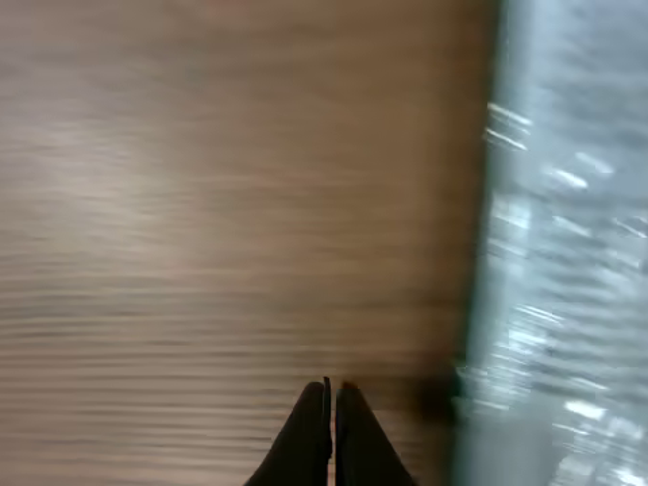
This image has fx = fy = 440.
Need depth of the surface at 567,282 from the camera. Roughly is fine.
Approximately 9 cm
Quick one: depth of the surface at 587,316? Roughly is fine.
Approximately 9 cm
How far into the scene is the surface at 344,99, counting from the camera? Roughly is fine.
Approximately 10 cm
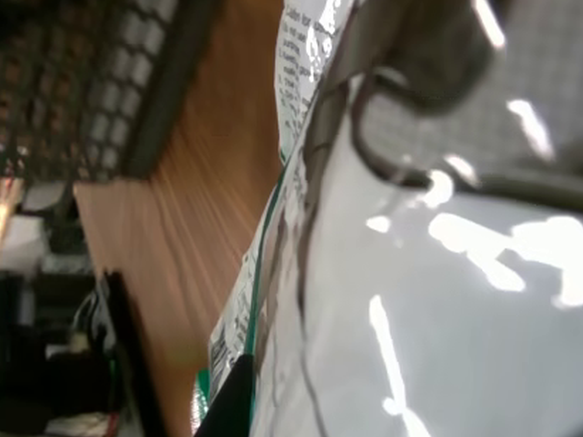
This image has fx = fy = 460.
Need depth of the surface at 10,70 from the camera. Roughly is fine.
Approximately 40 cm
Quick one: depth of the surface at 145,128? Roughly is fine.
Approximately 51 cm
How far into the scene is the surface at 134,351, counting from the camera? Roughly is fine.
Approximately 49 cm
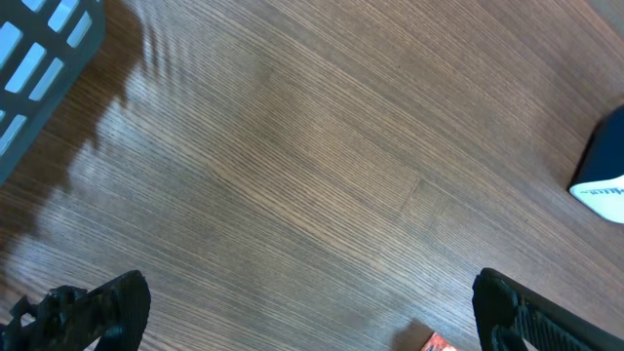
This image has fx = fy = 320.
Need depth of the surface at 52,68 from the camera. Roughly is fine.
Approximately 18 cm
Quick one: depth of the surface at 186,74? Roughly is fine.
Approximately 24 cm
How far into the scene is the surface at 283,202, counting from the camera? Roughly is fine.
Approximately 26 cm
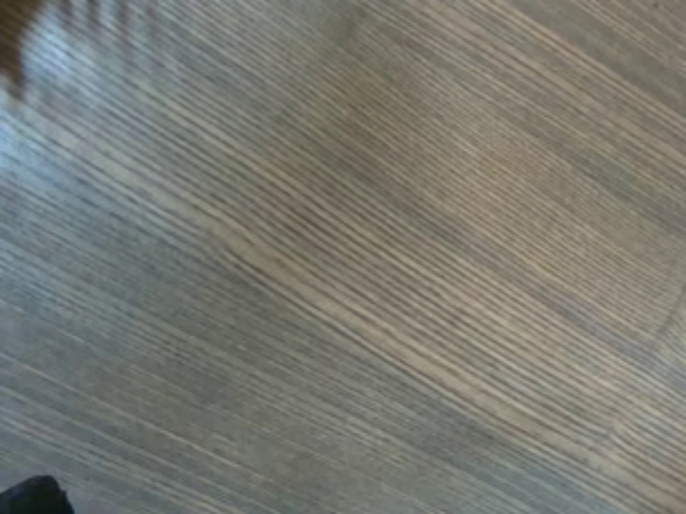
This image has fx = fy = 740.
Need depth of the surface at 235,330 from the camera. Roughly is fine.
Approximately 26 cm
Quick one: depth of the surface at 348,406? Roughly is fine.
Approximately 26 cm
How far into the scene is the surface at 68,199, counting from the camera? Roughly is fine.
Approximately 25 cm
